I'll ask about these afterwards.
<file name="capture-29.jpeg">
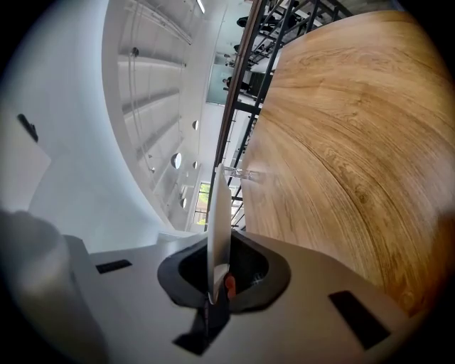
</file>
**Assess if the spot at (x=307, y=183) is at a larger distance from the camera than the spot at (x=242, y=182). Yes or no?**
no

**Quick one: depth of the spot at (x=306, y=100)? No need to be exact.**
about 24 cm

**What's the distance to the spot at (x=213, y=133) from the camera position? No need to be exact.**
about 510 cm

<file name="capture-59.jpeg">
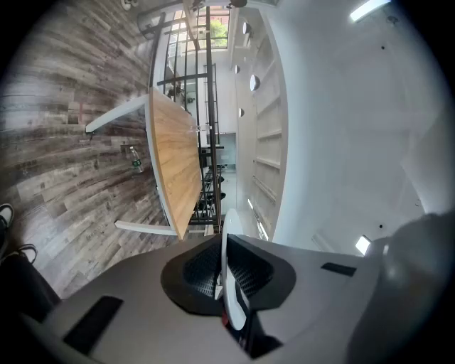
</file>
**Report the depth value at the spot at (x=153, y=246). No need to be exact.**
about 125 cm

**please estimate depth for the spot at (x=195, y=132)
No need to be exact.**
about 111 cm

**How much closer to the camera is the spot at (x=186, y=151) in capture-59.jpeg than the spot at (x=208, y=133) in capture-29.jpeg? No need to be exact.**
426 cm

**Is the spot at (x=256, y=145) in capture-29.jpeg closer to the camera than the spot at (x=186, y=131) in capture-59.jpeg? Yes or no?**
yes

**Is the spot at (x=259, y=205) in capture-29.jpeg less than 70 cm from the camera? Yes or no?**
yes

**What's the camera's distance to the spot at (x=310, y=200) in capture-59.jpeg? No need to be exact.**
about 170 cm

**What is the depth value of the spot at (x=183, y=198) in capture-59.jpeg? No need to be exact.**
about 75 cm

